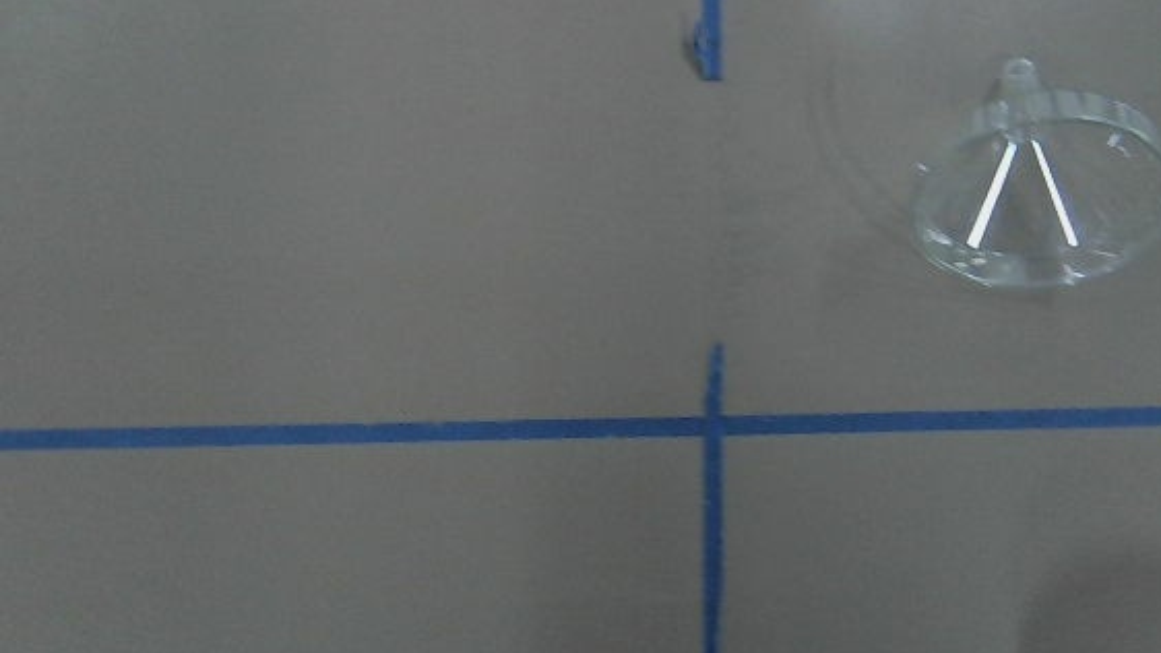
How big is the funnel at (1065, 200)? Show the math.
Physical span ≈ 11.3 cm
Edges: (948, 147), (1153, 241)
Apparent span = √((1153 − 948)² + (241 − 147)²) = 226 px
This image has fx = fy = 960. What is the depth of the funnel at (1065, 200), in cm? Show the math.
Distance = focal length × physical span ÷ apparent span = 960 × 11.3 ÷ 226 = 48.0 cm
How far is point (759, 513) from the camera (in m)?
0.46
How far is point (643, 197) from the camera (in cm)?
48.0
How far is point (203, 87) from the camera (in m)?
0.48
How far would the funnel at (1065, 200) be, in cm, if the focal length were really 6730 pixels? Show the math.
Distance = focal length × physical span ÷ apparent span = 6730 × 11.3 ÷ 226 = 336.5 cm
